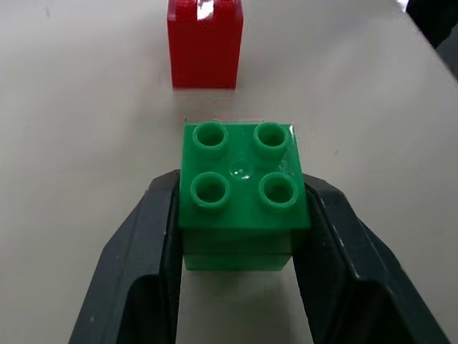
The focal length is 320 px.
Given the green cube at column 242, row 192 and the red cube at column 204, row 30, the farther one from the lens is the red cube.
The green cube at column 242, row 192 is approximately 3.1 centimetres in width.
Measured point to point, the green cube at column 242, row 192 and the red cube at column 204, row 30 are 9.3 centimetres apart.
